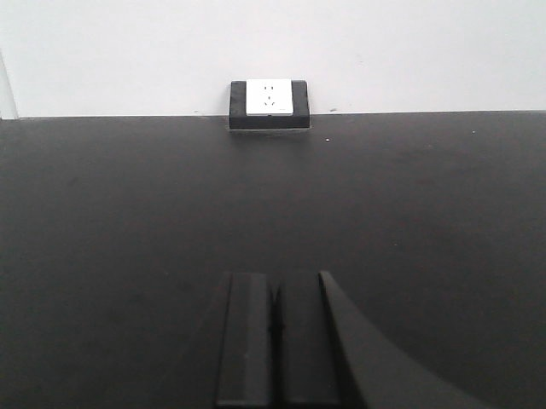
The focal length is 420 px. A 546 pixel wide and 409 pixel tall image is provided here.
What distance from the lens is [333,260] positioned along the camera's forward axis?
0.410m

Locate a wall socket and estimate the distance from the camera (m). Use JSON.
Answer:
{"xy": [269, 97], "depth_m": 0.779}

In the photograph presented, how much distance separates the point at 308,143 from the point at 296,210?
0.229 metres

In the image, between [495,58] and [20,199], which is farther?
[495,58]

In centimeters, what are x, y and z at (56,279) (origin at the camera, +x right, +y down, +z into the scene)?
(-19.7, 8.0, 38.8)

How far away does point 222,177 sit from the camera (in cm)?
58.5

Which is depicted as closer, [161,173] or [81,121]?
[161,173]

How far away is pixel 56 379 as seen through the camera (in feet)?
0.962

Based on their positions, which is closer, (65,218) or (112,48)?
(65,218)

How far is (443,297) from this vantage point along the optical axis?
0.362 metres

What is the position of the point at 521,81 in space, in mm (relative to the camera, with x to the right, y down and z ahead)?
(483, -216, 826)

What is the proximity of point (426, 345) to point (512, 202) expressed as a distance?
0.278m

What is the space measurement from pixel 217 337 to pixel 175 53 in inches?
30.80

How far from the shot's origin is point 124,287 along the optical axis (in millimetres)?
378

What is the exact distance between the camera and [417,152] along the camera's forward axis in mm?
655

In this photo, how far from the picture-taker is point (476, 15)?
2.530 feet

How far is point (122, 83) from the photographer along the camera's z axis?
81.6cm

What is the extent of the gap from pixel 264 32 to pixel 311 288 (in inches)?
29.28
